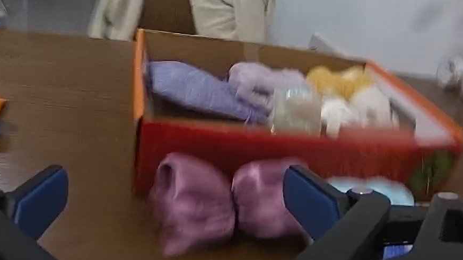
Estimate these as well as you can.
Suppose the wrist-camera picture is spun 180 degrees. Of the pink satin pouch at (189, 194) or the purple plush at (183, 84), which ends up closer to the image's bottom?

The purple plush.

Would the lens need a shorter focus distance for the pink satin pouch than for the purple plush?

Yes.

Sweeping a ruler's edge bottom-to-top across the picture, which object does it meet first, the purple plush or the pink satin pouch?

The pink satin pouch.

Would the right arm have the shorter reach to the small red box at (419, 155), if arms stood at the photo's left and right edges?

Yes.

